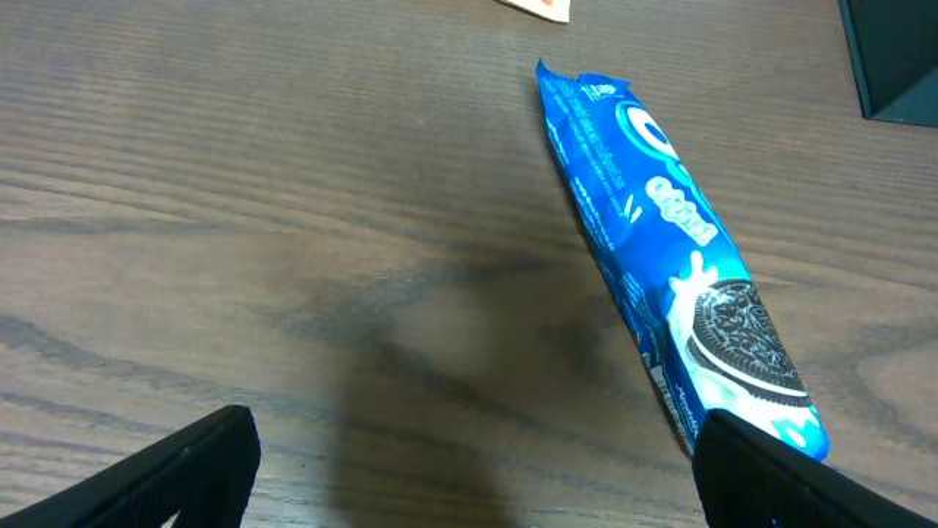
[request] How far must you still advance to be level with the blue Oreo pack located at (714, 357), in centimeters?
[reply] I'd say 5.7 cm.
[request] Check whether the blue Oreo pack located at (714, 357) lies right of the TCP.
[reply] yes
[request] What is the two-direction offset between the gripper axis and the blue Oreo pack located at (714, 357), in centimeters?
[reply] Move the gripper 8.1 cm to the right and 2.4 cm down.
